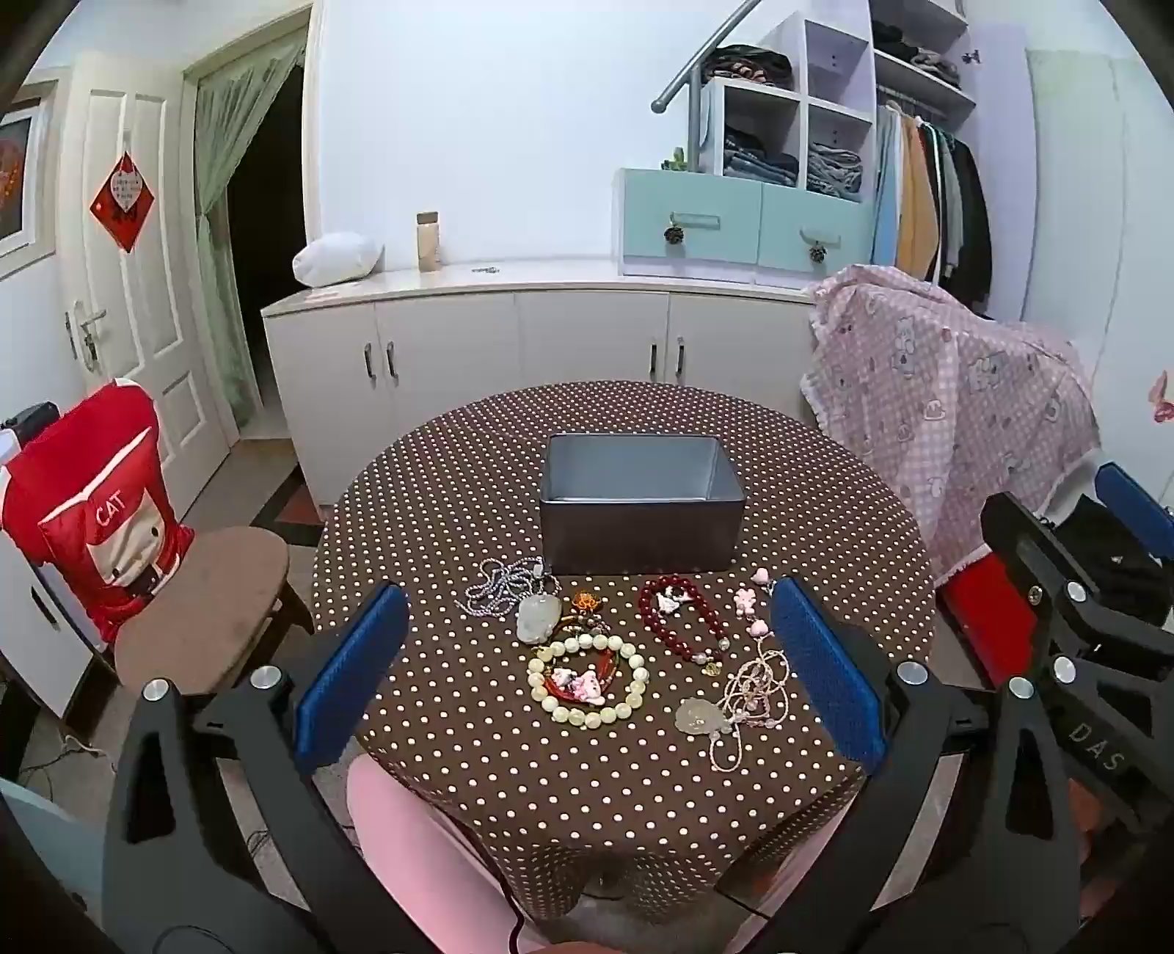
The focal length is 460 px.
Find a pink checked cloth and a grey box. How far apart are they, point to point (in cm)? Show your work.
Pink checked cloth: at (946, 396), depth ≈ 66.3 cm
Grey box: at (640, 505), depth ≈ 29.3 cm
Gap in the image plane ≈ 66.1 cm
Depth gap = 66.3 − 29.3 = 37.0 cm
Distance = √(gap in the image plane² + depth gap²) = √(66.1² + 37.0²) = 75.8 cm
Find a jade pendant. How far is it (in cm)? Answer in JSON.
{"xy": [517, 599], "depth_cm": 30.1}
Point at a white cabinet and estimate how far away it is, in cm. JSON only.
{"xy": [529, 338], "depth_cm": 109.2}
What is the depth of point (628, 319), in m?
1.074
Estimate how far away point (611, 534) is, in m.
0.304
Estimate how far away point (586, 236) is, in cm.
137.8
